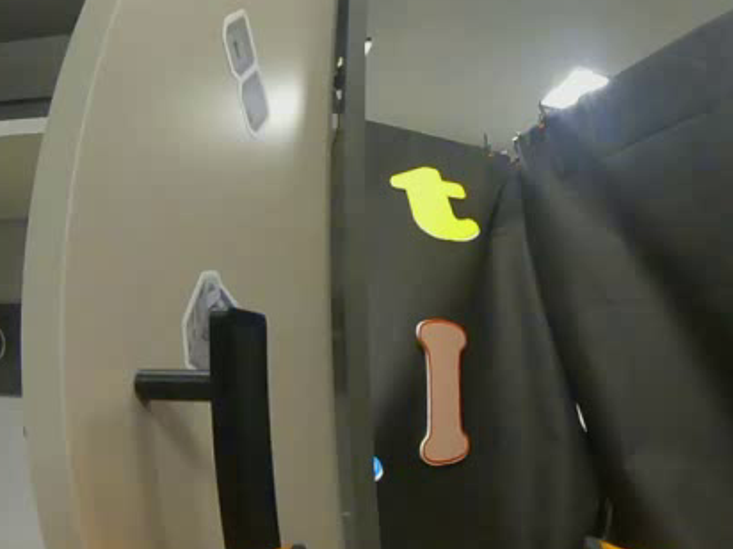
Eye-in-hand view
Prompt: which is nearer, point (x=354, y=509) or point (x=499, y=272)
(A) point (x=354, y=509) (B) point (x=499, y=272)
Response: (A)

Prompt: From this vantage point, how far off is point (x=317, y=31)?
(A) 35.4 cm (B) 18.6 cm (C) 67.2 cm
Response: (A)

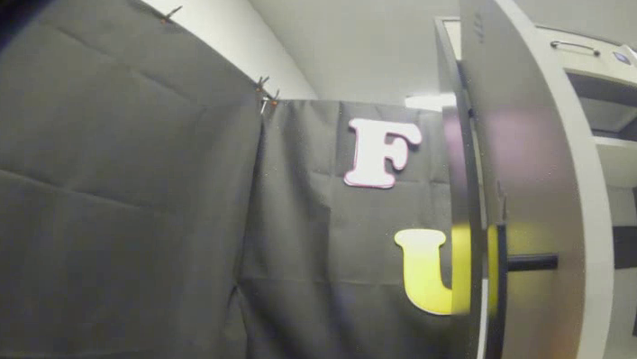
Prompt: which is nearer, point (x=191, y=56) or point (x=279, y=19)
(A) point (x=191, y=56) (B) point (x=279, y=19)
Response: (A)

Prompt: From this vantage point, how far off is point (x=188, y=275)?
(A) 47.2 cm (B) 71.4 cm
Response: (B)

